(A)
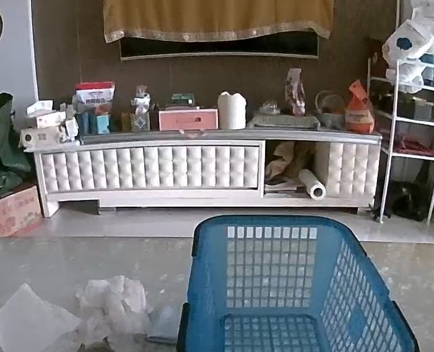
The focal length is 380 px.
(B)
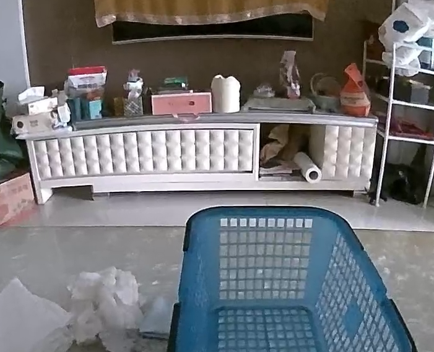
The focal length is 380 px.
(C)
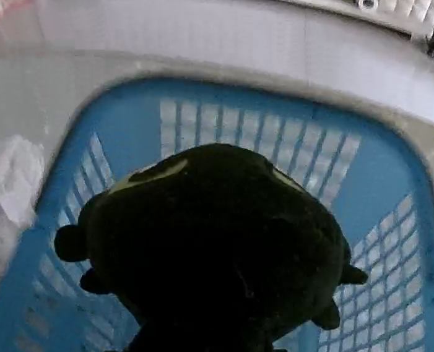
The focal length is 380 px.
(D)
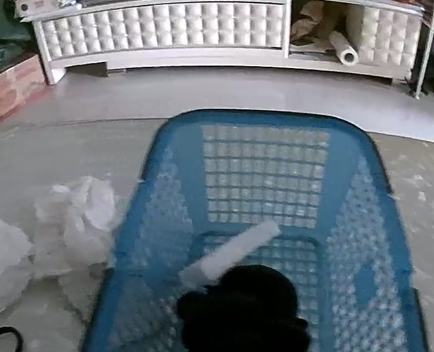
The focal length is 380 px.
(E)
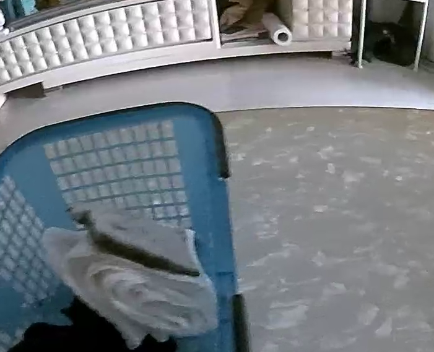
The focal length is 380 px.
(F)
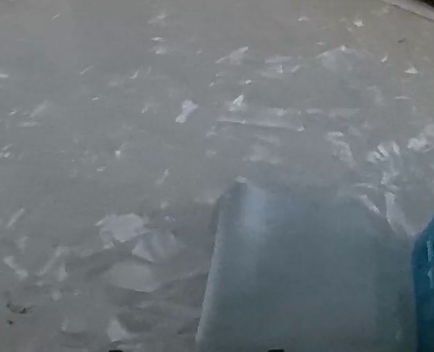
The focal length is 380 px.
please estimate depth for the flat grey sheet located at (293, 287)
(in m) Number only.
0.12
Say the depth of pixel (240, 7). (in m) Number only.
0.22
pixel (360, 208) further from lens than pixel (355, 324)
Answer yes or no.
Yes.
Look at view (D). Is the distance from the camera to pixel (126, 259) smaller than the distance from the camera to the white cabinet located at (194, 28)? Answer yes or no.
Yes.
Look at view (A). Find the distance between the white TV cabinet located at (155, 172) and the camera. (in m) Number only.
1.71
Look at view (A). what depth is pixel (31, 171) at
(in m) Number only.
1.72
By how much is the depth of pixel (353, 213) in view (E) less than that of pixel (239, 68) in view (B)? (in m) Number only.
1.48
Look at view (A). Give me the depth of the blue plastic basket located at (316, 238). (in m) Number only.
0.41
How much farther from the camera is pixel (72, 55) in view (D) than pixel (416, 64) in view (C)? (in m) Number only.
0.32
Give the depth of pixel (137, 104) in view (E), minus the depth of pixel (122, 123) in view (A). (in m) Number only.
-0.28
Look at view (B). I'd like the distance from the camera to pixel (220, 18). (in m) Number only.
1.72
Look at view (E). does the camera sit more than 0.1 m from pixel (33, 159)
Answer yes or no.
Yes.
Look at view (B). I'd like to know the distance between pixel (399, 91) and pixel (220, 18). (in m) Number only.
0.88
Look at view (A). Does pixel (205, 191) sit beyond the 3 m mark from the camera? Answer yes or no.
No.
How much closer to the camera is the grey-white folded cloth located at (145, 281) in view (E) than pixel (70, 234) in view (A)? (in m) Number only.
1.38
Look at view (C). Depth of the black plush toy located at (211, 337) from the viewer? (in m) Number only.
0.09
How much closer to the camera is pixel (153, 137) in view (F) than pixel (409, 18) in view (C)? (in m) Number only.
1.13
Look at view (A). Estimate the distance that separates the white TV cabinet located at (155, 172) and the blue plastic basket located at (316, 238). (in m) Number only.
1.36
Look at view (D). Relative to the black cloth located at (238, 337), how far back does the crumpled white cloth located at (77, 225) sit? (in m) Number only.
0.15
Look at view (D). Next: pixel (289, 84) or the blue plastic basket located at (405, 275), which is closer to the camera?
blue plastic basket located at (405, 275)
